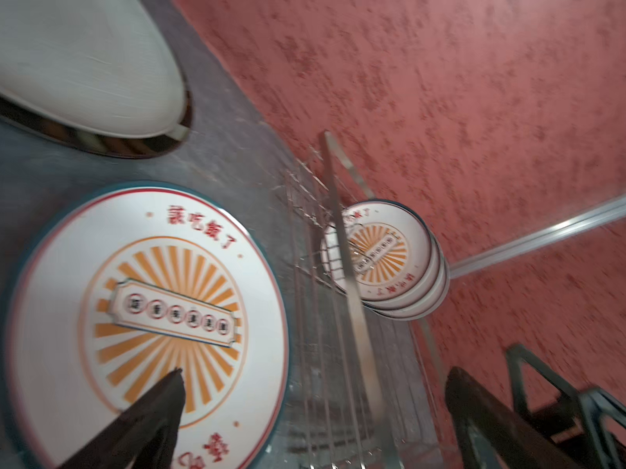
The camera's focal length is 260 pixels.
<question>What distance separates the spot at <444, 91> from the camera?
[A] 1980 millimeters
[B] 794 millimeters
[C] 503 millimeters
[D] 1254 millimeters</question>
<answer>[C]</answer>
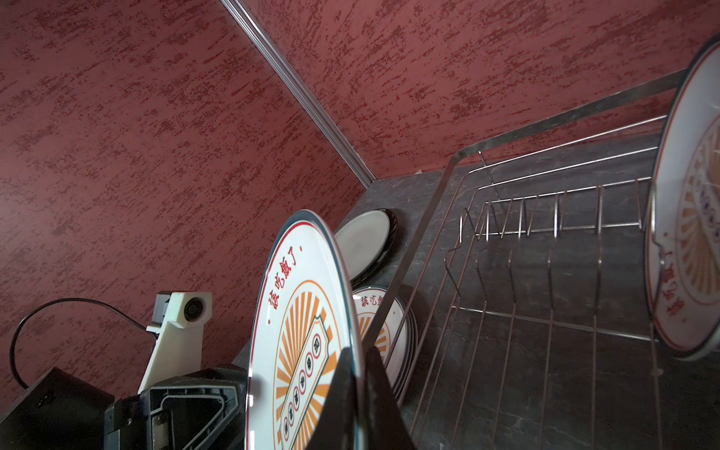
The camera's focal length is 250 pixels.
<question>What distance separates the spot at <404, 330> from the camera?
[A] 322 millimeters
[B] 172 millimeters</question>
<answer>[A]</answer>
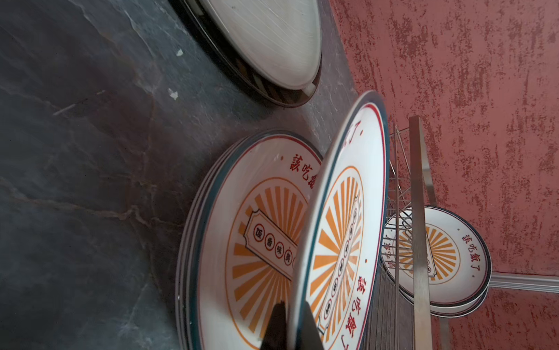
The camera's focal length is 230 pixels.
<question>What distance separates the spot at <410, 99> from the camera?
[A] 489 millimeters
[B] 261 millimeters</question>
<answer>[A]</answer>
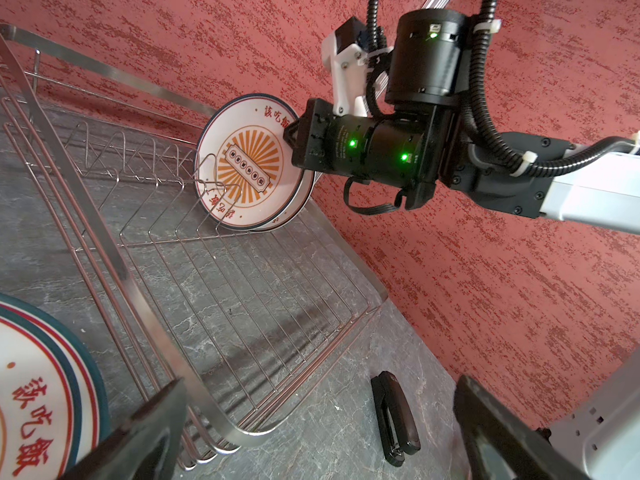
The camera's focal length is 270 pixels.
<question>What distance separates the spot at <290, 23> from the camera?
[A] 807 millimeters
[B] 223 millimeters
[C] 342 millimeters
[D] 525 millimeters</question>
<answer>[D]</answer>
